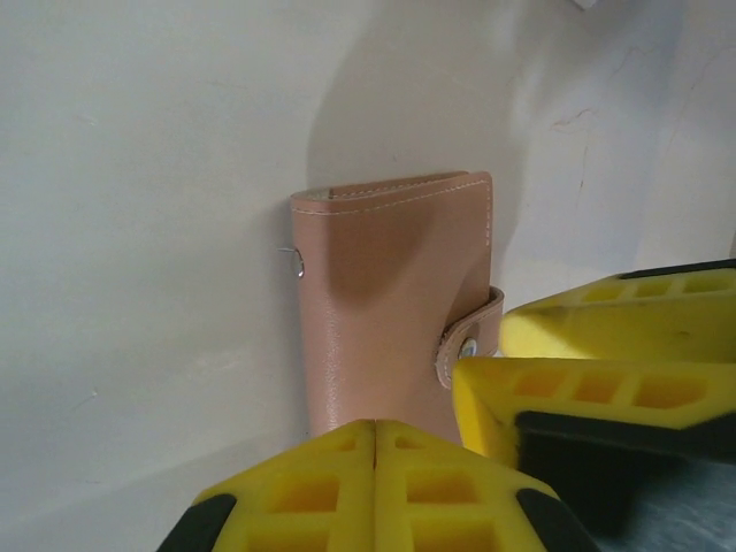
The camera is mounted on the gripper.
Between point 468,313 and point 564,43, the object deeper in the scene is point 564,43.
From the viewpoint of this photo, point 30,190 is 77 mm away.
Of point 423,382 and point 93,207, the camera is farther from point 423,382.
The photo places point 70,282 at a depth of 84 mm.
